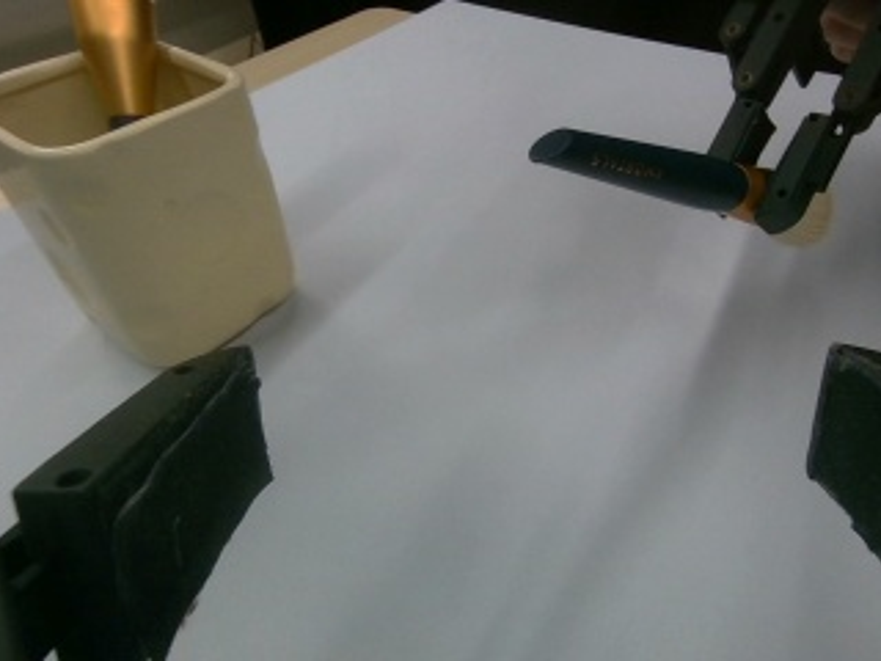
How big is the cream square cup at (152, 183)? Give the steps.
Real size ≈ 12.8 cm
Endpoints: (71, 57), (244, 325)
Size in pixels = sqrt((244 - 71)^2 + (325 - 57)^2) = 319 px
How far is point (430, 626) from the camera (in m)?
0.19
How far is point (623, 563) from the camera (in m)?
0.20
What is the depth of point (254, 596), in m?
0.20
